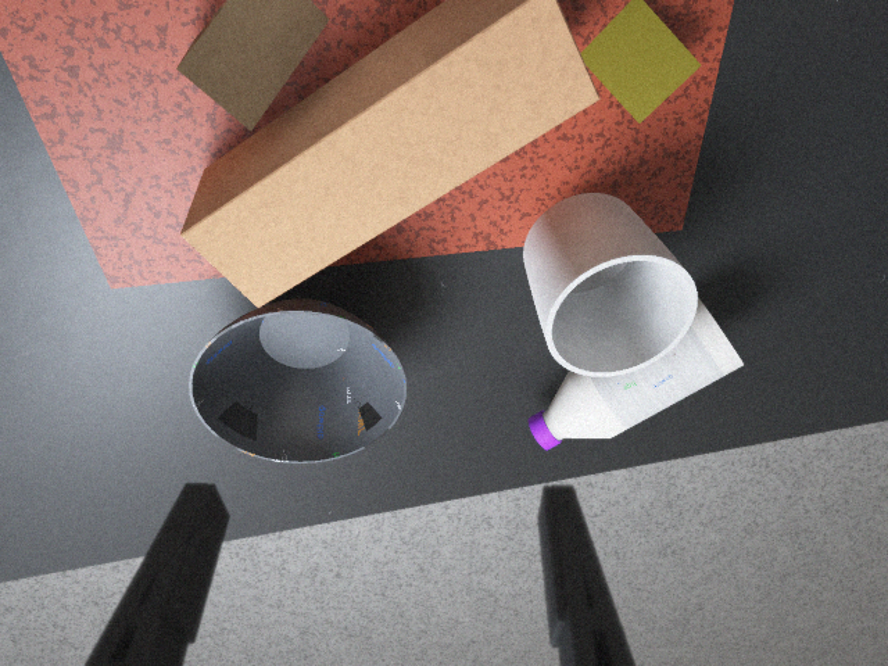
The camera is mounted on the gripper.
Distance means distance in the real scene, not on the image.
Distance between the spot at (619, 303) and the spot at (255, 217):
25.7 cm
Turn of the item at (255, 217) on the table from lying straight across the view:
31 deg
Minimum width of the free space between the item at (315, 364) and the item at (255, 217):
1.3 cm
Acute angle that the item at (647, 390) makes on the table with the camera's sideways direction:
37 deg
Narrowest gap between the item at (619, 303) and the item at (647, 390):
3.8 cm
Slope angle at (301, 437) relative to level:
63 deg
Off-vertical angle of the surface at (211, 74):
49 deg
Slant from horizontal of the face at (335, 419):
60 deg
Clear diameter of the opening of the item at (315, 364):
13.5 cm
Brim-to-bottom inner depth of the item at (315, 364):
6.0 cm
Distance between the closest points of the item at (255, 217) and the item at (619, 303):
8.3 cm
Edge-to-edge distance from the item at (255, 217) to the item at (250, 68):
1.4 cm
